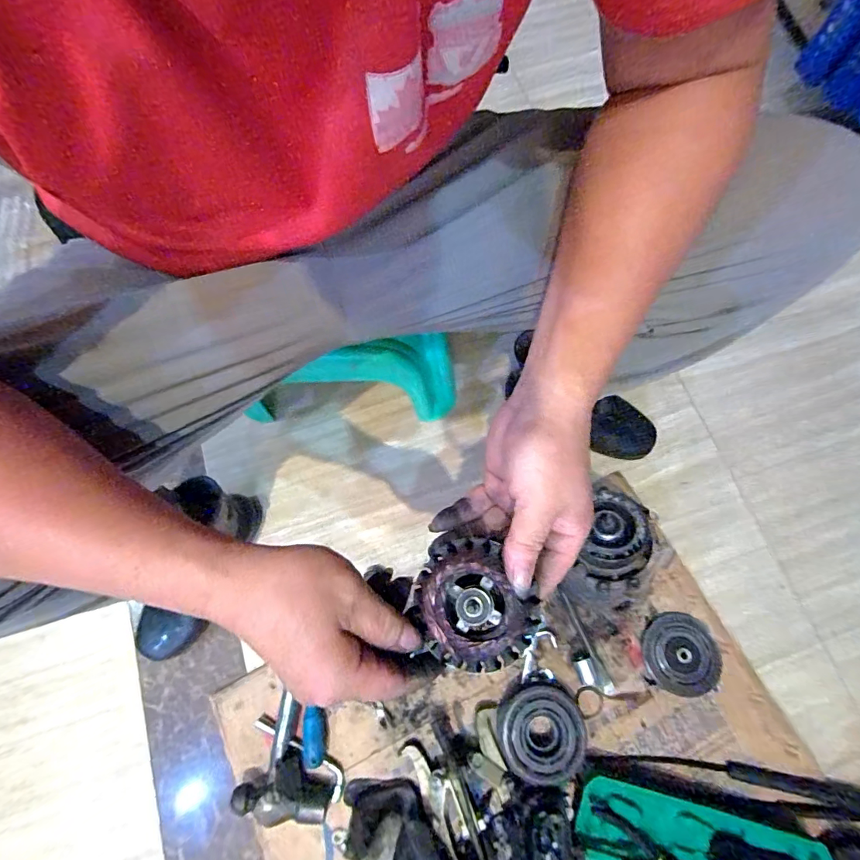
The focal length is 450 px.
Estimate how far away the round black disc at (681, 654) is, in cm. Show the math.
Edge pixels: (681, 612), (681, 697)
True span ≈ 12.1 cm
Apparent span = 697 - 612 = 85 px
Depth = focal length * true span / apparent span = 450 * 12.1 / 85 = 64.1 cm
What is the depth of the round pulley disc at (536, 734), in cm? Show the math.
Edge pixels: (541, 680), (541, 786)
True span ≈ 14.1 cm
Apparent span = 786 - 680 = 106 px
Depth = focal length * true span / apparent span = 450 * 14.1 / 106 = 59.9 cm
